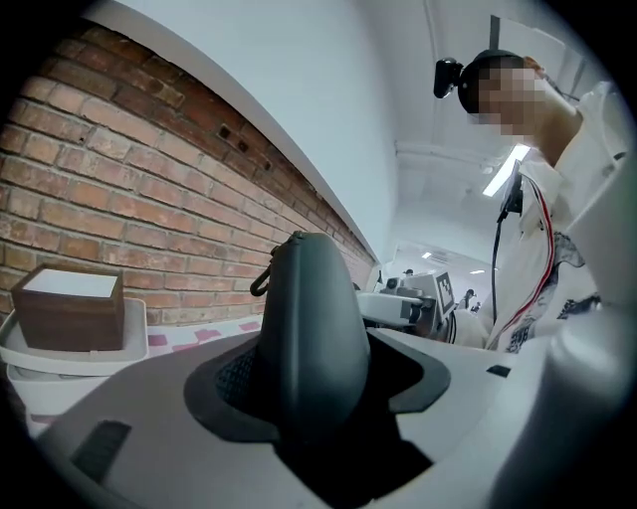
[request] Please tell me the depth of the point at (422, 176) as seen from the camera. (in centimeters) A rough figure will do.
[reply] 202 cm.
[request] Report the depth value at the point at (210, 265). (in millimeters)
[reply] 431 mm.
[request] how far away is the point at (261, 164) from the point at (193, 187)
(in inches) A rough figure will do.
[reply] 10 in.
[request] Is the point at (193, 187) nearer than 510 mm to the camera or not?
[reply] Yes.
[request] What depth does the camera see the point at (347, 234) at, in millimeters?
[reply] 1347 mm.
